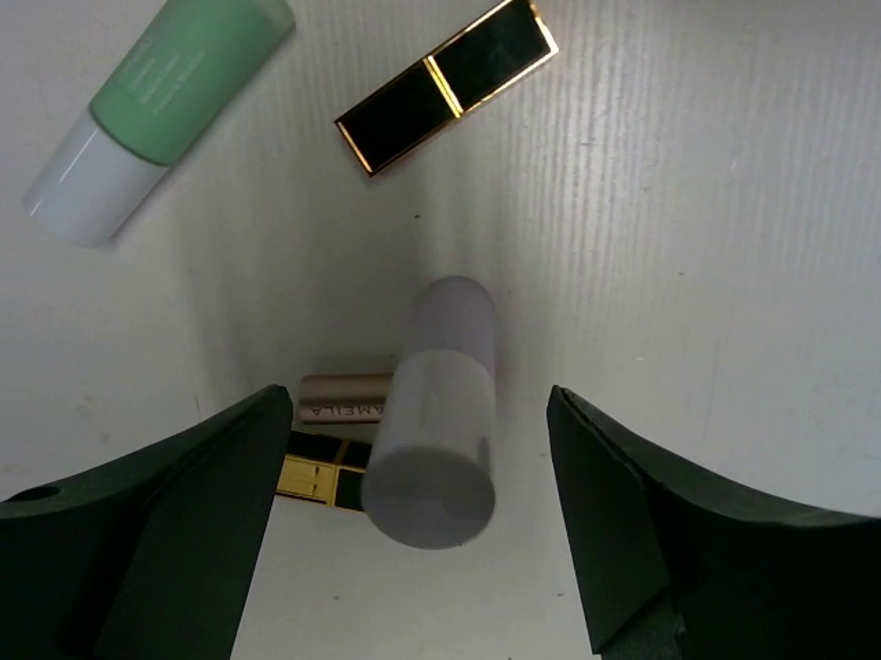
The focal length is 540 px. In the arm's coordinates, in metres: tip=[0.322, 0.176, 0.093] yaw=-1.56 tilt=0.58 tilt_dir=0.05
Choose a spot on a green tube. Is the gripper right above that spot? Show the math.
Green tube: pixel (200, 48)
Where the gripper would land: (417, 398)
Gap right in the image ≈ -0.073 m
Gap up in the image ≈ 0.097 m
Image right, in the arm's axes = (cos(yaw), sin(yaw)) = (cos(-1.56), sin(-1.56)) = (0.011, -1.000)
Image up, in the arm's axes = (-sin(yaw), cos(yaw)) = (1.000, 0.011)
Move = gap right × image right + gap up × image up = -0.073 × (0.011, -1.000) + 0.097 × (1.000, 0.011) = (0.096, 0.074) m
Goal = tip + move = (0.322, 0.176) + (0.096, 0.074) = (0.418, 0.250) m
Distance to move = √(0.096² + 0.074²) = 0.121 m
Lined up (within 0.02 m)? 0.121 ≥ 0.02, so no
